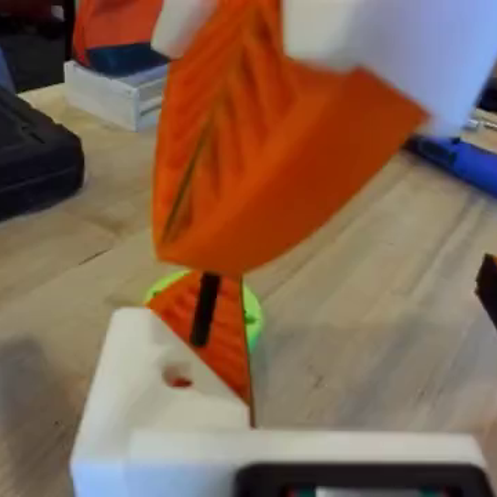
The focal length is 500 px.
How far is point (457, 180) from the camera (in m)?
0.646
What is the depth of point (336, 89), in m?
0.092
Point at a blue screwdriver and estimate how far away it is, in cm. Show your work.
Location: (478, 166)
Edge pixels: (474, 185), (488, 150)
Size in the image = sqrt((488 - 474)^2 + (185 - 150)^2) = 38 px
Real size ≈ 4.5 cm
Depth = focal length * real size / size in the image = 500 * 4.5 / 38 = 59.2 cm
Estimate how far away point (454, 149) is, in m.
0.633
